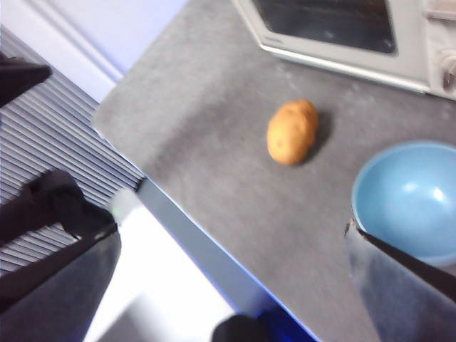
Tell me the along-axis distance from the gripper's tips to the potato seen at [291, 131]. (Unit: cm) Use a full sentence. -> The remaining forward travel before the fingers are even with the potato seen at [291, 131] is 29.9 cm.
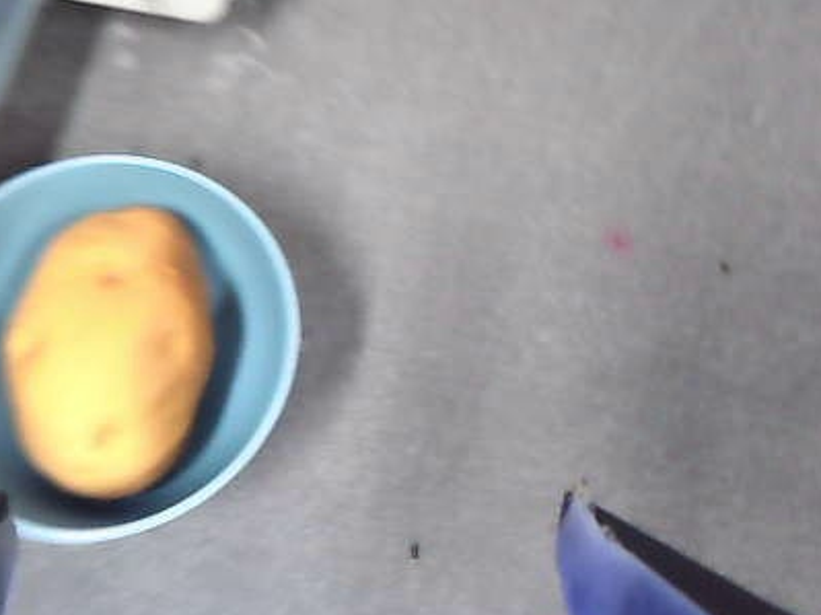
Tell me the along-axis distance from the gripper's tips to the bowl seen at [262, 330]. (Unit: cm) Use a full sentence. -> The remaining forward travel before the fingers are even with the bowl seen at [262, 330] is 17.0 cm.
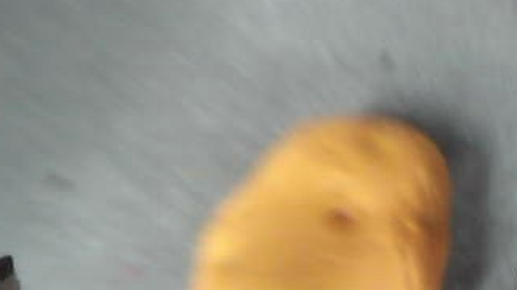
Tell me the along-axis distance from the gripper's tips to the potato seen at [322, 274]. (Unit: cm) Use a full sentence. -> The remaining forward travel before the fingers are even with the potato seen at [322, 274] is 3.5 cm.
